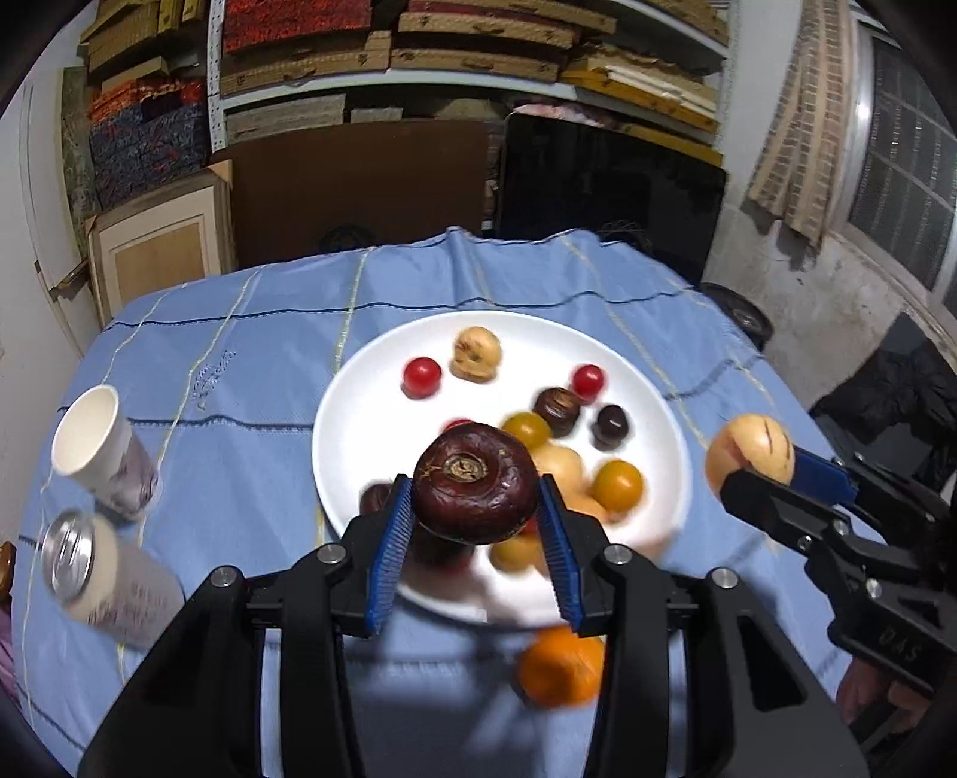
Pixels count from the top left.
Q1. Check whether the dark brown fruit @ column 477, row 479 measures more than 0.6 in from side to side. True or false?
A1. True

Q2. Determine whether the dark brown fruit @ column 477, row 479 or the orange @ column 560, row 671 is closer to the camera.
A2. dark brown fruit

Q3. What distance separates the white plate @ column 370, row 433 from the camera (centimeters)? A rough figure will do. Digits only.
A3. 25

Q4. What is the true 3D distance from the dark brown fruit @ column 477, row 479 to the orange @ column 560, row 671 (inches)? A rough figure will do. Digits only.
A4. 4

